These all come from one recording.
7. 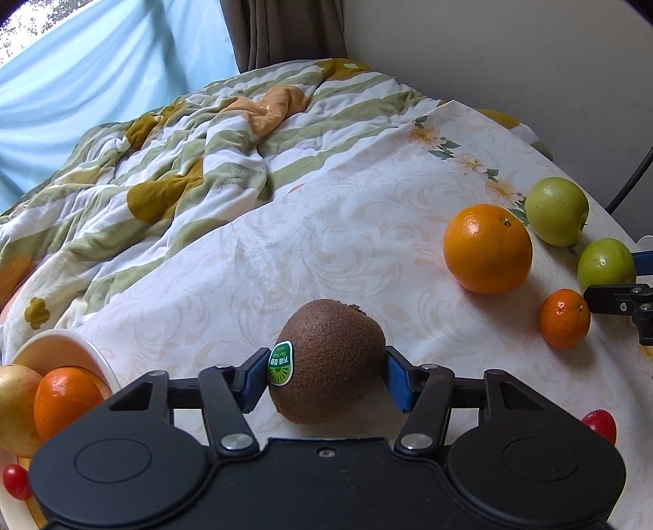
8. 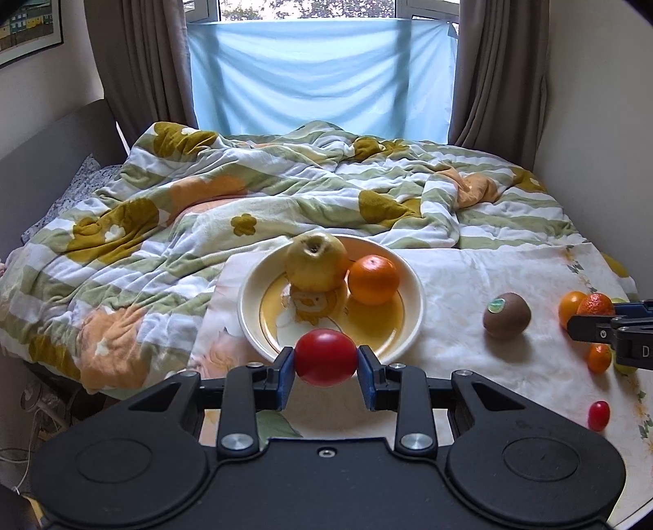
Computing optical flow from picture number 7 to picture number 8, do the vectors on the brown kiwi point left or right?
Right.
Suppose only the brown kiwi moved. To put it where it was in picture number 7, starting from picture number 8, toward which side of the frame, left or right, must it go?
Left.
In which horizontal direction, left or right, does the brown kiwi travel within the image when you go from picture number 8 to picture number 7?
Left.
